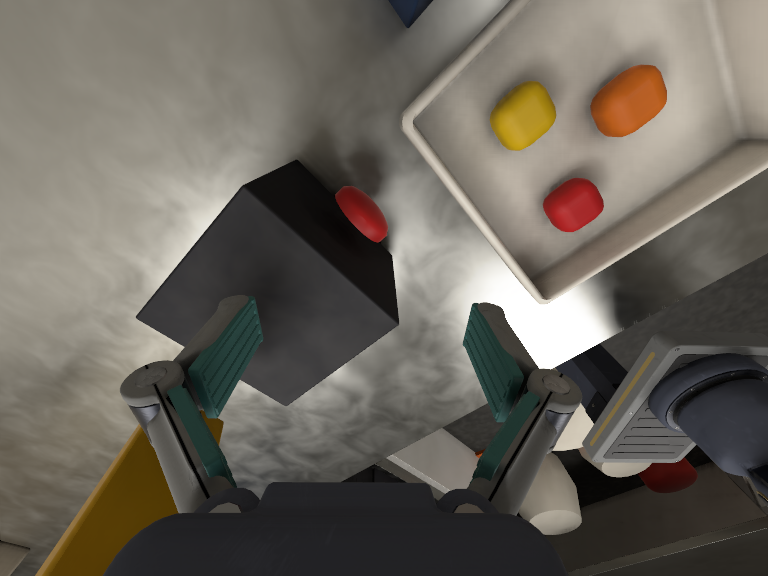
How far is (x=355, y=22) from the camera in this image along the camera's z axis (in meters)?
0.230

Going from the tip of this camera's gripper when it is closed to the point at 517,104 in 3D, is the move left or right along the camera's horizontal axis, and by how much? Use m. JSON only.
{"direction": "right", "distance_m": 0.113}

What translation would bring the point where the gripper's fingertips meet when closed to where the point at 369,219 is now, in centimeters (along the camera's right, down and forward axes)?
(-0.2, -6.6, 8.0)

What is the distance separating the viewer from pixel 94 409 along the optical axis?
0.457 meters

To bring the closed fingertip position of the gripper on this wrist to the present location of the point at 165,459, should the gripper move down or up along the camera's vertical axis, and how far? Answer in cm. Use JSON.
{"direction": "down", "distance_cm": 2.9}

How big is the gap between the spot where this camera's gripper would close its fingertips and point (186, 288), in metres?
0.145

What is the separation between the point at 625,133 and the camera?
0.239 m

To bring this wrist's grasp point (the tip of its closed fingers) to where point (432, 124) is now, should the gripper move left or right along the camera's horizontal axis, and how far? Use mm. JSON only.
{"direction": "right", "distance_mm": 53}

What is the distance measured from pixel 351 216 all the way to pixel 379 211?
0.097 feet

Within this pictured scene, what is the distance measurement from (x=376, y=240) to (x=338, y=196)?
1.74 inches

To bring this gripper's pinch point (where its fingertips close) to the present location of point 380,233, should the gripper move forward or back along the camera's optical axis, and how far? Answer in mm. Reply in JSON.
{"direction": "forward", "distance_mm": 91}

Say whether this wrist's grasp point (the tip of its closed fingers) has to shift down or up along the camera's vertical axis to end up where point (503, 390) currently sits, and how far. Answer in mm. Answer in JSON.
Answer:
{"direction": "down", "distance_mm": 20}

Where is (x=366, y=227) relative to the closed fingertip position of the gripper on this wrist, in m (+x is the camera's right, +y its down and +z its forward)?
(-0.004, -0.060, 0.081)

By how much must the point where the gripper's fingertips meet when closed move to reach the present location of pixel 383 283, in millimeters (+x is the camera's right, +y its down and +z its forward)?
(9, -19, 113)

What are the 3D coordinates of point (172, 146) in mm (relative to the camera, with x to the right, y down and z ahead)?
(-200, -134, 272)

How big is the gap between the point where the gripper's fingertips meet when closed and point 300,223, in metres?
0.095

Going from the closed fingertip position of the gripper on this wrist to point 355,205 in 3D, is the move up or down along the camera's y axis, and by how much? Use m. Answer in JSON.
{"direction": "up", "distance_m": 0.076}

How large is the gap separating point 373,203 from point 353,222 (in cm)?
2.8

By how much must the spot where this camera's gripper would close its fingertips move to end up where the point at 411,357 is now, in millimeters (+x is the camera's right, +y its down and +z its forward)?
(48, 85, 278)

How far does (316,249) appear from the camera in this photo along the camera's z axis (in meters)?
0.189
